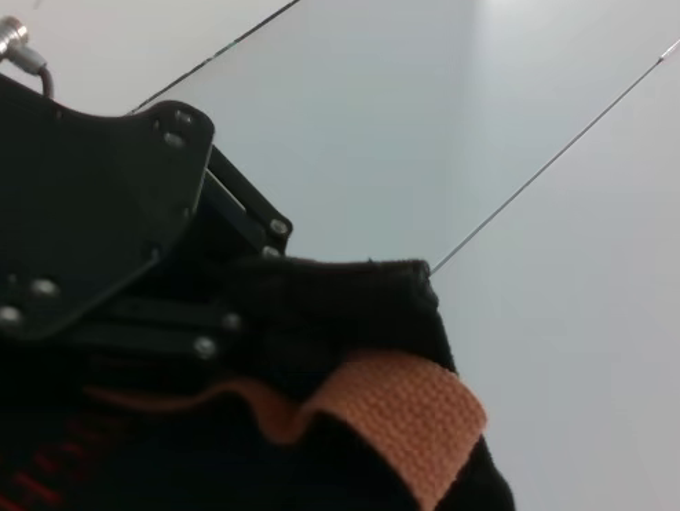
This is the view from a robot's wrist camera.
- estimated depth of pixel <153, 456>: 0.16 m
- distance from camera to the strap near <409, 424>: 0.15 m
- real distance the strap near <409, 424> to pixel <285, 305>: 0.04 m
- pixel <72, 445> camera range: 0.16 m
